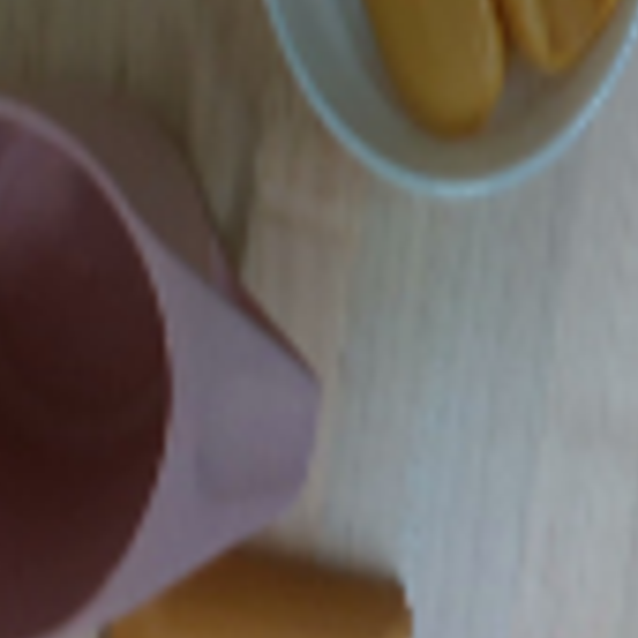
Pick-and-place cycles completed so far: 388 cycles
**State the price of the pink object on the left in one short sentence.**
I can't tell its price from the photo.

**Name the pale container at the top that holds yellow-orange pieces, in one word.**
Bowl

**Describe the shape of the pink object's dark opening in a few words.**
Rounded, like an oval

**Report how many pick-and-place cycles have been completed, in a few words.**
388 cycles

**For this image, determine the depth of the surface at [221, 161]. Reply in plain English.**
The estimated depth of the surface at [221, 161] from the camera is 27 centimeters.

**The surface at [138, 326] from the surface at [221, 161], distance? Reply in plain English.**
In the real scene, the surface at [138, 326] and the surface at [221, 161] are separated by 4 centimeters, point to point.

**the depth at the surface at [634, 514]? Reply in plain English.**
The camera sees the surface at [634, 514] at a depth of 27 centimeters.

**Compute the depth of the pink mug at [41, 386] in camera coordinates. Reply in plain English.**
From the viewpoint of this photo, the pink mug at [41, 386] is 28 centimeters away.

